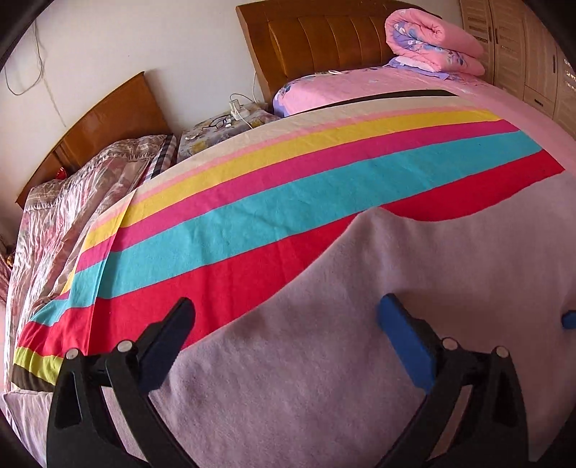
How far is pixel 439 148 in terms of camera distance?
7.41 inches

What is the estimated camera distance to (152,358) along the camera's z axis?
0.061m

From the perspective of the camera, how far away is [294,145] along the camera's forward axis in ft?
0.773

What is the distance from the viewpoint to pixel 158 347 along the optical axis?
0.220 ft

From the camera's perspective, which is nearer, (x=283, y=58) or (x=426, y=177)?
(x=426, y=177)

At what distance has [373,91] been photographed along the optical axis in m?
0.666

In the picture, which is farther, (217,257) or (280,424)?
(217,257)

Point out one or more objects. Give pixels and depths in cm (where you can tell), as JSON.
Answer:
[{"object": "striped cotton bedsheet", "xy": [270, 216], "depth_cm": 17.4}, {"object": "wooden headboard", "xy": [324, 36]}, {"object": "plain mauve knitted pants", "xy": [360, 378], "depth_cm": 8.1}, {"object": "crumpled quilt", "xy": [72, 202]}]

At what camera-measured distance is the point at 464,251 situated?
0.103m

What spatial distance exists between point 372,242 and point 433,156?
154 mm

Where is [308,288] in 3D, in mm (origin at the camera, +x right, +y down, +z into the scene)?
(10, 24, 103)

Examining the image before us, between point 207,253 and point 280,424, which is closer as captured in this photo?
point 280,424

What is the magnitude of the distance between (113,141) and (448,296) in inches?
60.71

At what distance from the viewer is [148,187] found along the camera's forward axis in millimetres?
270

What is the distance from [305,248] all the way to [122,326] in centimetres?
16.6

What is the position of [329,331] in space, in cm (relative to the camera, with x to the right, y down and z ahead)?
(1.9, 4.4, 9.5)

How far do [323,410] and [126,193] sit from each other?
970 mm

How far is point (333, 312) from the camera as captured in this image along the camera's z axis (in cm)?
9.8
